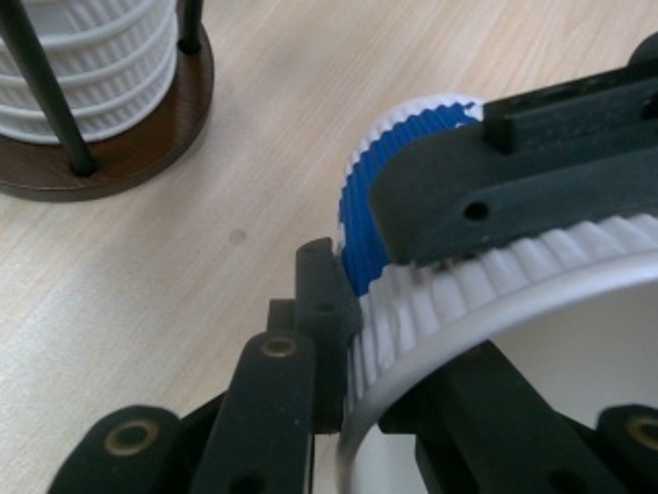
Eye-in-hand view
point (46, 106) depth from viewpoint: 108 mm
lens-to-point (81, 202) distance: 152 mm
point (138, 40) depth from viewpoint: 123 mm
distance from camera to point (89, 188): 146 mm
